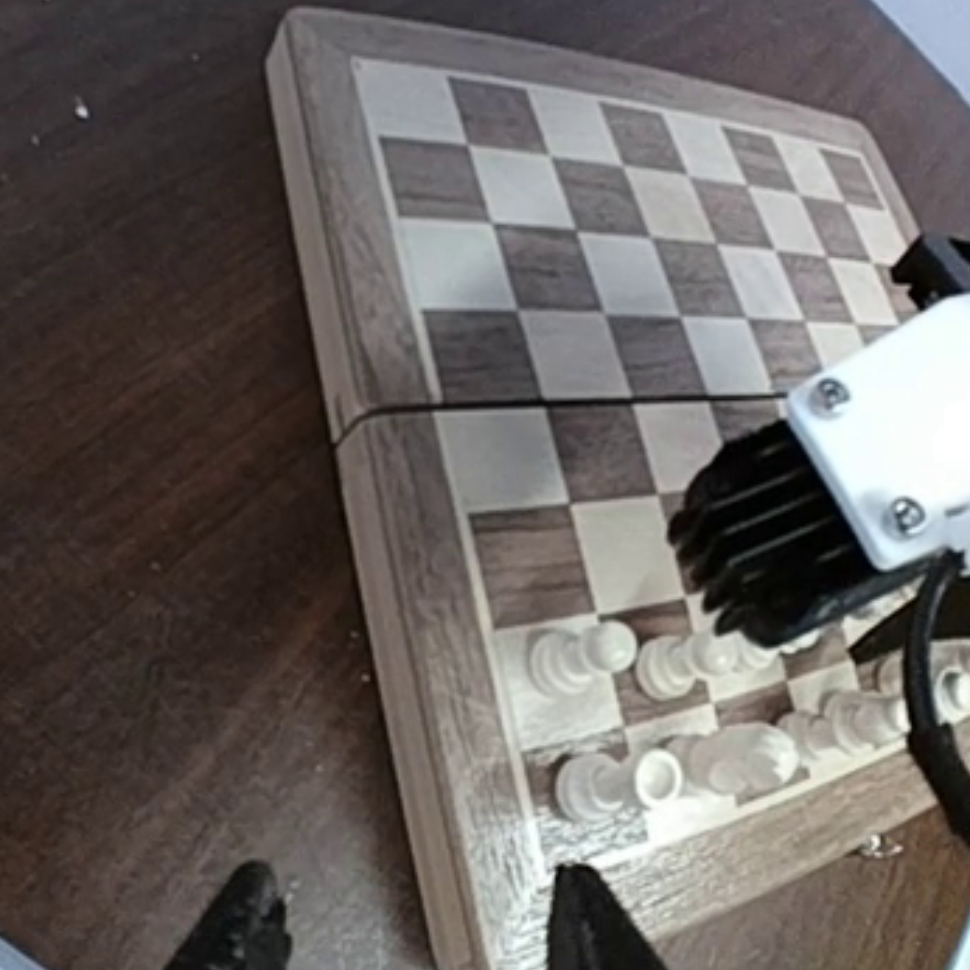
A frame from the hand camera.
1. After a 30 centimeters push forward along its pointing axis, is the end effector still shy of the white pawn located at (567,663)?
no
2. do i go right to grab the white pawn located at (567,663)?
yes
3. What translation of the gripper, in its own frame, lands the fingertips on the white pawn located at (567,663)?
right: 3.6 centimeters, then down: 5.8 centimeters, then forward: 11.4 centimeters
